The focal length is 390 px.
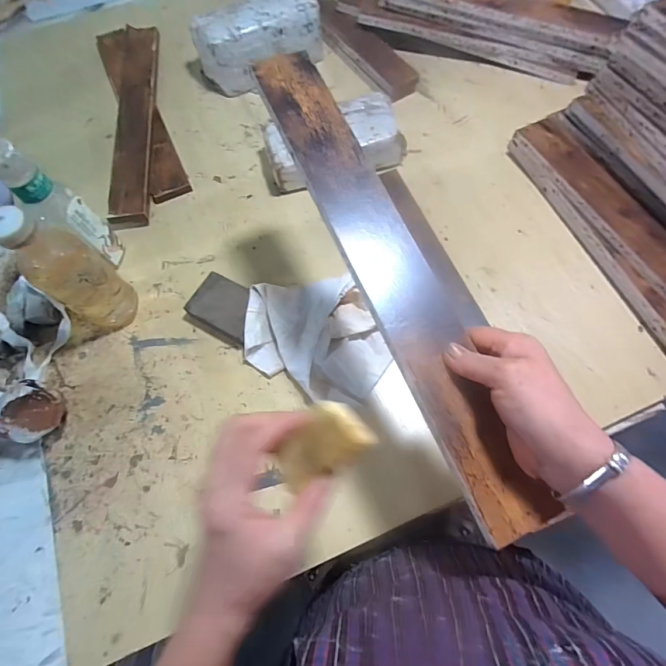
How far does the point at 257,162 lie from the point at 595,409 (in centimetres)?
62.7

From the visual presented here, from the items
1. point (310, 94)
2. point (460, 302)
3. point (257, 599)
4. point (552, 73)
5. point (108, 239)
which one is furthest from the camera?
point (552, 73)

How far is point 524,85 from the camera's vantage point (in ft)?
2.378

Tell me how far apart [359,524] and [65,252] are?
17.67 inches

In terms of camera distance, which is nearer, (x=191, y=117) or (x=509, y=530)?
(x=509, y=530)

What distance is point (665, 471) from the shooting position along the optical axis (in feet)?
4.276

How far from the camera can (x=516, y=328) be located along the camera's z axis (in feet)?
1.766

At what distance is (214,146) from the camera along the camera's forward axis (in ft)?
2.252

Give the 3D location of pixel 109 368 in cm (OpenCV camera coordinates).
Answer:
(-30.2, 4.8, 53.0)

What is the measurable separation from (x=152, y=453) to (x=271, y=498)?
0.306m

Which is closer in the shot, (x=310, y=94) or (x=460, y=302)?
(x=310, y=94)

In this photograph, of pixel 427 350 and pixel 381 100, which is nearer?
pixel 427 350

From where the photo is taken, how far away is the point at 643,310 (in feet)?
1.686

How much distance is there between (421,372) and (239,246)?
40.1 centimetres

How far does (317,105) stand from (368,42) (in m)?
0.486

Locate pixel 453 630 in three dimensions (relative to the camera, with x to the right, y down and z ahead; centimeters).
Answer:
(7.3, 18.1, 23.8)

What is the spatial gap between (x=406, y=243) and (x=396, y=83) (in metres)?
0.533

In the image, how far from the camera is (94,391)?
52.3cm

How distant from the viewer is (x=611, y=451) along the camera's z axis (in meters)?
0.238

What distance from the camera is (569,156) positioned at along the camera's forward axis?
59.1 centimetres

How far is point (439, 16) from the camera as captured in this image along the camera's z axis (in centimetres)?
70.1

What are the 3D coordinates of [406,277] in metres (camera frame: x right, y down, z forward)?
(0.061, -0.046, 0.325)

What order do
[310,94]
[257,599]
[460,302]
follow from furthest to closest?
[460,302] → [310,94] → [257,599]
